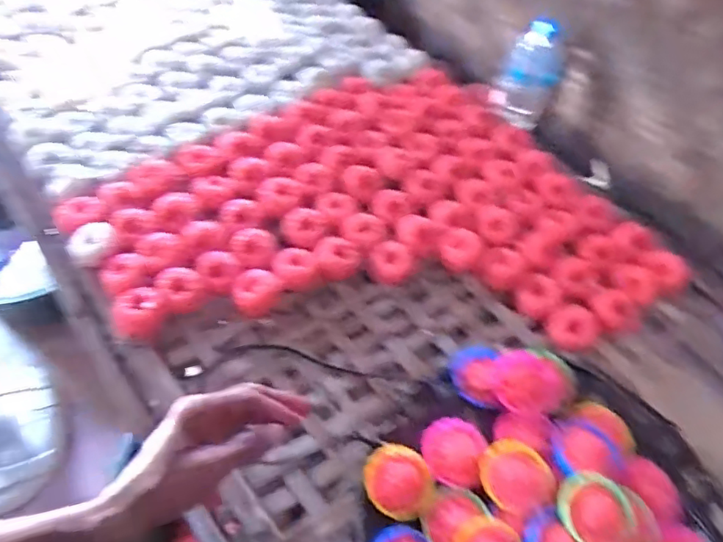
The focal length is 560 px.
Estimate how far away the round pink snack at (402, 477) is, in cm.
52.2
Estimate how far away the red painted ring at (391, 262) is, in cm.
67.3
